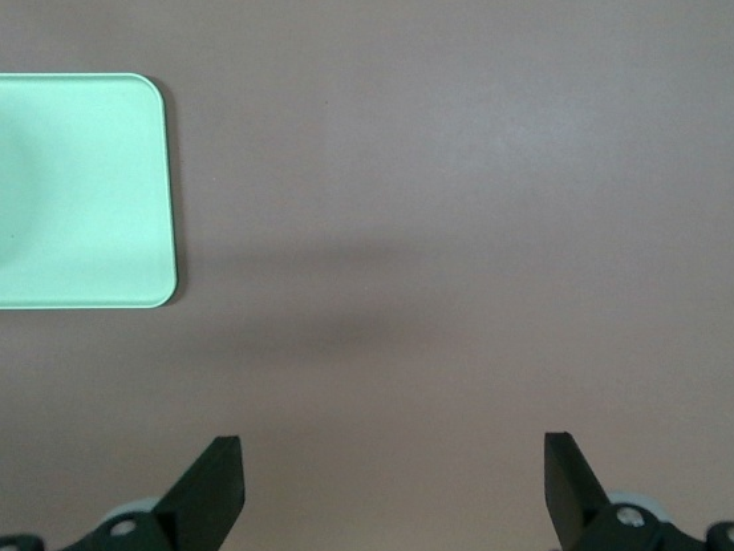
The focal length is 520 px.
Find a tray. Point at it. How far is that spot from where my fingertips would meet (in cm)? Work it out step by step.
Where the fingertips would meet: at (394, 441), depth ≈ 16.4 cm
Tray: at (86, 231), depth ≈ 59.1 cm
Forward = object depth − fingertip depth = 59.1 − 16.4 = 42.7 cm
Right of the fingertips ≈ -38.5 cm
Down from the fingertips ≈ -8.6 cm
Total distance = √(forward² + right² + down²) = √(42.7² + (-38.5)² + (-8.6)²) = 58.1 cm
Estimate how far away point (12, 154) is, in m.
0.577
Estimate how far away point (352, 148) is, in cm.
58.1
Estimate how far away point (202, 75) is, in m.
0.569
